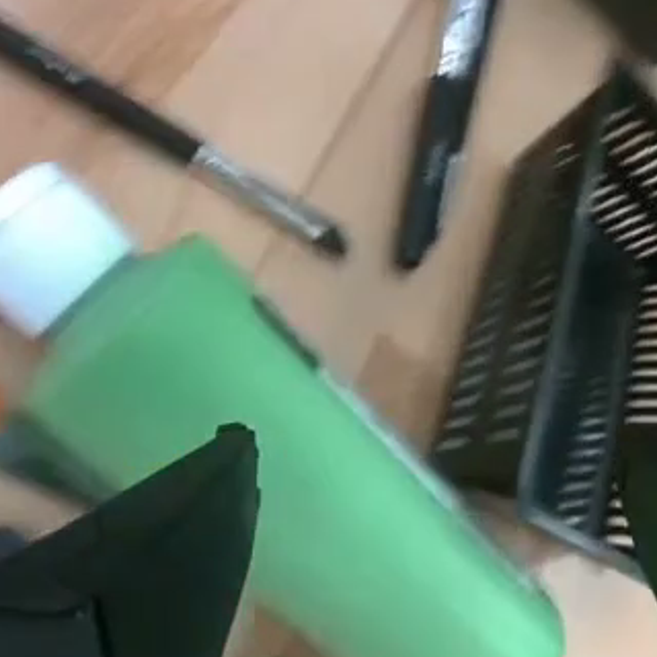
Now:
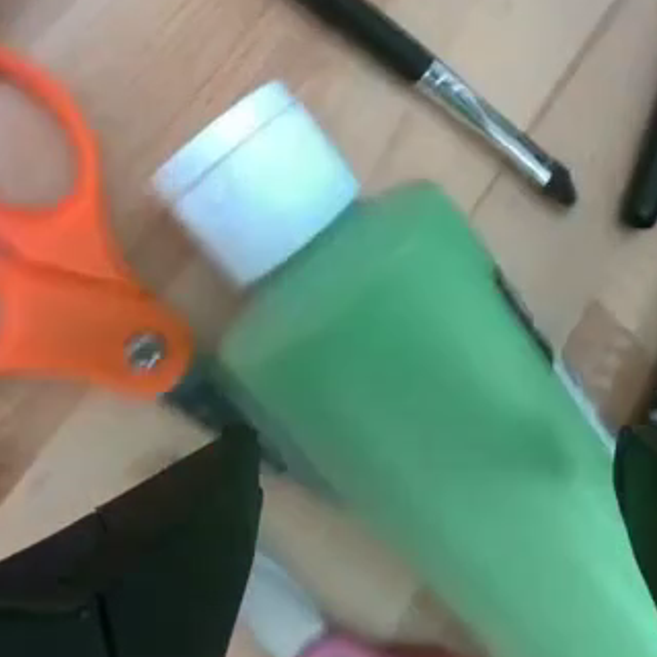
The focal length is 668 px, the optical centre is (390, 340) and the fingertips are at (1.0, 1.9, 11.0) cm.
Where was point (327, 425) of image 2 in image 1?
[125, 438]
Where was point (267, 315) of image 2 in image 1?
[57, 357]
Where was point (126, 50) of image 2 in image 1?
out of view
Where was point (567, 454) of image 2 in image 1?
[346, 451]
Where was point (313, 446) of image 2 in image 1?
[114, 462]
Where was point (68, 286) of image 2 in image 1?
out of view
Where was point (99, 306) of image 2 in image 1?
out of view
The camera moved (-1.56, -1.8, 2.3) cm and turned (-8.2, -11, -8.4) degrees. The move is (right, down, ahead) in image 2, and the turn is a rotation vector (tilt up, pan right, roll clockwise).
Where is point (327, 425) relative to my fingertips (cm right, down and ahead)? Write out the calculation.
In image 1: (125, 438)
Lens distortion: small
Without the rotation = (125, 438) rotated by (8.2, 11, 8.4) degrees = (262, 311)
Parallax in y = 311 − 425 = -114 px
Pixels from centre = 311 − 340 = -29 px
Depth = (focal length × move down − pixels from centre × move ahead) ÷ parallax = (668 × (-1.8) − (-29) × 2.3) ÷ (-114) = (-1202.4 − (-66.7)) ÷ (-114) = -1135.7 ÷ (-114) = 10.0 cm
Right of the camera = (x − centre x) × depth ÷ focal length = (327 − 390) × 10.0 ÷ 668 = -0.9 cm
Down from the camera = (y − centre y) × depth ÷ focal length = (425 − 340) × 10.0 ÷ 668 = 1.3 cm
Offset = (right, down, depth) − fingertips = (-0.9, 1.3, 10.0) − (1.0, 1.9, 11.0) = (-1.9, -0.6, -1.0) cm
Between the fingers? yes
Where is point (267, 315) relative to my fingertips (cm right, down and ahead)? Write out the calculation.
In image 1: (57, 357)
Lens distortion: small
Without the rotation = (57, 357) rotated by (8.2, 11, 8.4) degrees = (210, 226)
Parallax in y = 226 − 315 = -89 px
Pixels from centre = 226 − 340 = -114 px
Depth = (focal length × move down − pixels from centre × move ahead) ÷ parallax = (668 × (-1.8) − (-114) × 2.3) ÷ (-89) = (-1202.4 − (-262.2)) ÷ (-89) = -940.2 ÷ (-89) = 10.6 cm
Right of the camera = (x − centre x) × depth ÷ focal length = (267 − 390) × 10.6 ÷ 668 = -2.0 cm
Down from the camera = (y − centre y) × depth ÷ focal length = (315 − 340) × 10.6 ÷ 668 = -0.4 cm
Offset = (right, down, depth) − fingertips = (-2.0, -0.4, 10.6) − (1.0, 1.9, 11.0) = (-3.0, -2.3, -0.4) cm
Between the fingers? no
